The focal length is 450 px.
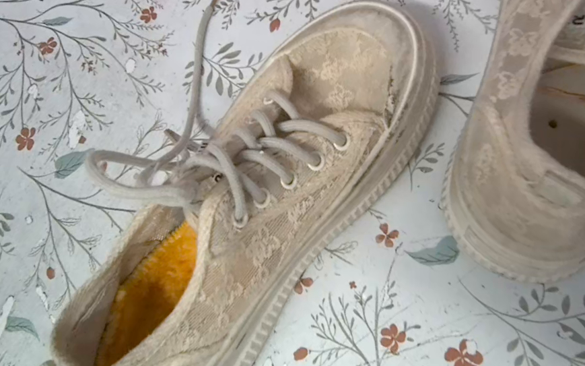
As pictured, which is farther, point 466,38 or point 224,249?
point 466,38

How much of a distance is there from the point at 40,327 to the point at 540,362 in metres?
0.292

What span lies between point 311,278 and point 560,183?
14.4 centimetres

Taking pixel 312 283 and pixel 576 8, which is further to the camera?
pixel 312 283

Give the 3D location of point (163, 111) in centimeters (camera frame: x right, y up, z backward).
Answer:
(-9.1, 4.9, -32.5)

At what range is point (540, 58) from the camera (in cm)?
18.8

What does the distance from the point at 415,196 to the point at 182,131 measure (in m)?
0.162

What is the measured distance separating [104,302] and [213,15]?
0.209 meters

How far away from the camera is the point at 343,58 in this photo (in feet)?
0.810

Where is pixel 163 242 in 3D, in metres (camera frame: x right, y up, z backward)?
(-0.063, -0.026, -0.231)

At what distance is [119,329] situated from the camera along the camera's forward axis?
22.9cm

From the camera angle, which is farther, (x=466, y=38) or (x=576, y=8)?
(x=466, y=38)

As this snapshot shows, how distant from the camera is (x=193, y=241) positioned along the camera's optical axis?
0.226 m

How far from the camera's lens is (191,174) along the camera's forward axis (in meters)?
0.203

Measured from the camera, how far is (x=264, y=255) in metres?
0.216

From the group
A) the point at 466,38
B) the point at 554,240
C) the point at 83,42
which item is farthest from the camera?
the point at 83,42

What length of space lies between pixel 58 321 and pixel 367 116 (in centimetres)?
16.4

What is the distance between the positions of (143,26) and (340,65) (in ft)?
0.608

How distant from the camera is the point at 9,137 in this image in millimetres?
357

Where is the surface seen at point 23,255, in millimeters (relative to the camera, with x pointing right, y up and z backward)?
(-182, -45, -322)

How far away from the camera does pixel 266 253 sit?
0.216 metres

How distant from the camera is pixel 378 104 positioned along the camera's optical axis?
23.0cm

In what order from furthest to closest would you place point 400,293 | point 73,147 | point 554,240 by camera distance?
point 73,147 → point 400,293 → point 554,240
